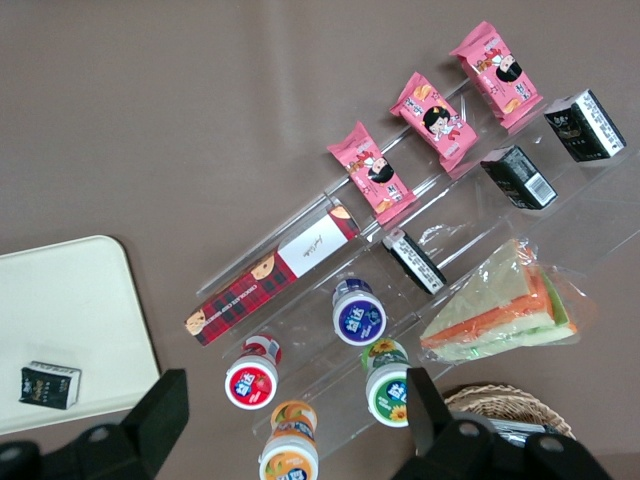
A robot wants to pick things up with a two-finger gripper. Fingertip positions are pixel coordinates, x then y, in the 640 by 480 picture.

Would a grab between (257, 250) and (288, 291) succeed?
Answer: Yes

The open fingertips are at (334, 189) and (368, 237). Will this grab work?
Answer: No

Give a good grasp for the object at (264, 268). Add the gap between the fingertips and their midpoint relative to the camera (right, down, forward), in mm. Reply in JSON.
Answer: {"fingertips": [[257, 251], [289, 291]], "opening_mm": 65, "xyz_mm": [-63, 39, 481]}

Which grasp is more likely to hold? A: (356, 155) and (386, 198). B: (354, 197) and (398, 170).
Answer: B

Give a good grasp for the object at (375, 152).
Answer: [[350, 193], [392, 160]]

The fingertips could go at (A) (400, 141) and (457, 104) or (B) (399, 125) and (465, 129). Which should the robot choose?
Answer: A

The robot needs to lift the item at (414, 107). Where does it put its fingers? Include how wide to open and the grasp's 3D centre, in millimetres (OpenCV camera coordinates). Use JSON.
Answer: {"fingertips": [[407, 149], [453, 99]], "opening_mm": 87, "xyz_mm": [138, -152, 502]}

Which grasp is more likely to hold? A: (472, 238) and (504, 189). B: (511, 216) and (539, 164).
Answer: B

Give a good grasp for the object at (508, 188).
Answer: [[489, 201], [545, 159]]

